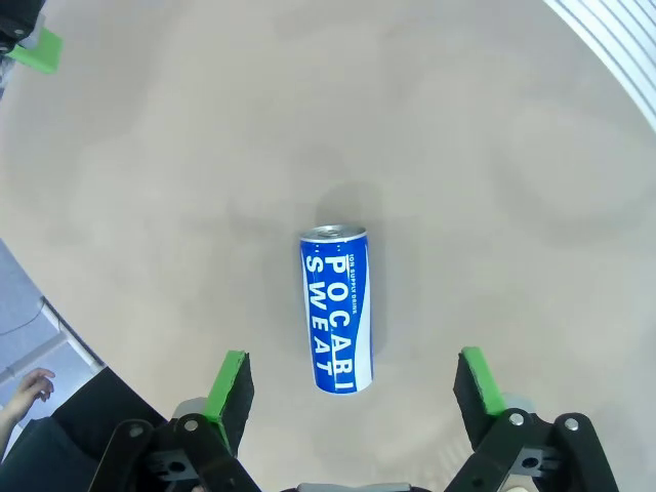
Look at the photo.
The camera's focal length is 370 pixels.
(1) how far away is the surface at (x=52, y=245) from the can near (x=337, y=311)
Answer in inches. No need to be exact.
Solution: Looks like 14in.
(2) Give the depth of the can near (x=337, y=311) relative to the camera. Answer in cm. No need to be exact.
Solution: Looks like 27cm.
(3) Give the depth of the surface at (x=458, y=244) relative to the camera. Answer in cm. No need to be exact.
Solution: That's 29cm.
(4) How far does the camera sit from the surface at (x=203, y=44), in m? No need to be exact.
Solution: 0.28m from the camera.
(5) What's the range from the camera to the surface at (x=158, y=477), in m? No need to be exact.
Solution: Roughly 0.09m.
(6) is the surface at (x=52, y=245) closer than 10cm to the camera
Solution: Nope.
